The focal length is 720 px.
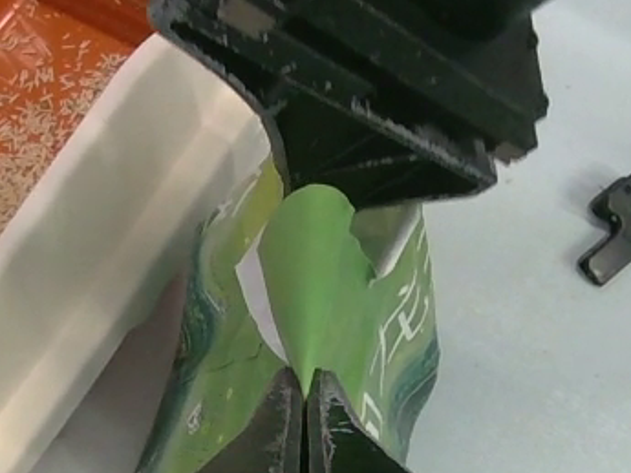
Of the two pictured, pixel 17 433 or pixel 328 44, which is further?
pixel 17 433

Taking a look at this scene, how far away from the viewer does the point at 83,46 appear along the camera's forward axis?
527mm

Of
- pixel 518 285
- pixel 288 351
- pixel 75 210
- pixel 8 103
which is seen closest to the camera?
pixel 288 351

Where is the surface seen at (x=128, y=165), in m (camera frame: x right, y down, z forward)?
(-0.088, -0.033, 0.340)

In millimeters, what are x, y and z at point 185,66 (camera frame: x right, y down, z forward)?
(-62, -80, 348)

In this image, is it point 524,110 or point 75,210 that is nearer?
point 524,110

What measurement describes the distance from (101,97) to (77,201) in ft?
0.155

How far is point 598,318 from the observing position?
440 mm

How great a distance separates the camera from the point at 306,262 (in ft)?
0.500

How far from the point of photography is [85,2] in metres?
0.536

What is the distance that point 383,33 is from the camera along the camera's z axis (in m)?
0.150

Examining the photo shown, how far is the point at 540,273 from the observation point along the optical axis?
453 mm

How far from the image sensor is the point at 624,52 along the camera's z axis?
50.5 cm

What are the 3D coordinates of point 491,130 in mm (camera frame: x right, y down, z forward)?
(43, -26, 178)

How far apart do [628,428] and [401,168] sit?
0.955ft

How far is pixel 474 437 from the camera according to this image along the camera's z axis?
419mm

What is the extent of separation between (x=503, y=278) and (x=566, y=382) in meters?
0.074

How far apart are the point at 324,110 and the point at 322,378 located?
0.082m

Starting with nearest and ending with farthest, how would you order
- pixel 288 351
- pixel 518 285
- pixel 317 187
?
1. pixel 288 351
2. pixel 317 187
3. pixel 518 285

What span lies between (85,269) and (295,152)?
173mm

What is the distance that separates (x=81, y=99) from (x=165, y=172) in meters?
0.183

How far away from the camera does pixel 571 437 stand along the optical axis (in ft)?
1.362
